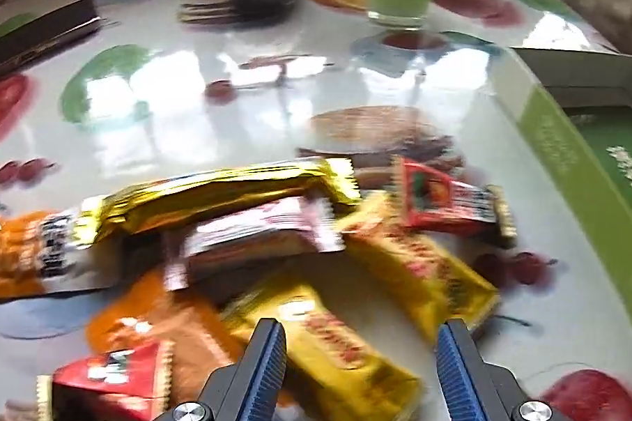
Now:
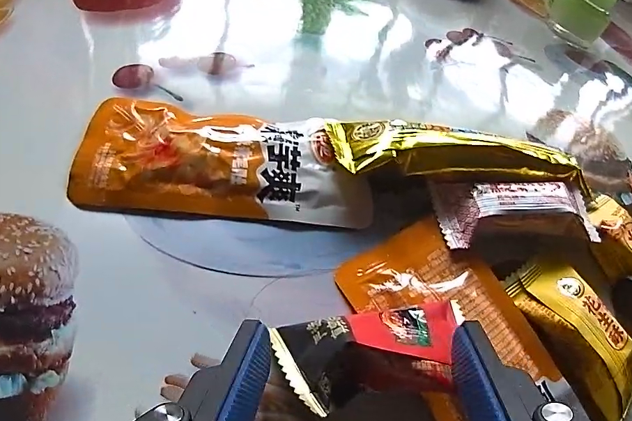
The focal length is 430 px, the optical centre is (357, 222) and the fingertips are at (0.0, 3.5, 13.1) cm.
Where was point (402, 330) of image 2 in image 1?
[102, 371]
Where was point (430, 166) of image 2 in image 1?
[154, 220]
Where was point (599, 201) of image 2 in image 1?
[367, 200]
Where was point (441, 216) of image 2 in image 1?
[168, 262]
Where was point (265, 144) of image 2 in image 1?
[42, 234]
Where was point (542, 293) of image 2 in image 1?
[261, 319]
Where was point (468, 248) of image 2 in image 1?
[188, 287]
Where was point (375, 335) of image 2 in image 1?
[75, 378]
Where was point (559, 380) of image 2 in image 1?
[288, 406]
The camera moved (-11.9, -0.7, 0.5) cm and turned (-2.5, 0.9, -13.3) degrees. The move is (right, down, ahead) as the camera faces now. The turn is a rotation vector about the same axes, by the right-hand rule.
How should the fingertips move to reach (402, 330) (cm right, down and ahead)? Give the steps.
Same point in image 1: (102, 371)
Lens distortion: too large to triangulate
Depth ≈ 12.6 cm
Right of the camera ≈ 1.4 cm
Down from the camera ≈ 3.3 cm
From the fingertips = (right, down, depth) - fingertips = (1.4, 3.3, 12.6) - (0.0, 3.5, 13.1) = (1.4, -0.2, -0.5) cm
Is that point where the fingertips would close? yes
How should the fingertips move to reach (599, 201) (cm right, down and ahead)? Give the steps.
Same point in image 1: (367, 200)
Lens distortion: too large to triangulate
Depth ≈ 19.2 cm
Right of the camera ≈ 12.2 cm
Down from the camera ≈ -1.0 cm
From the fingertips = (right, down, depth) - fingertips = (12.2, -1.0, 19.2) - (0.0, 3.5, 13.1) = (12.2, -4.5, 6.1) cm
Is that point where the fingertips would close? no
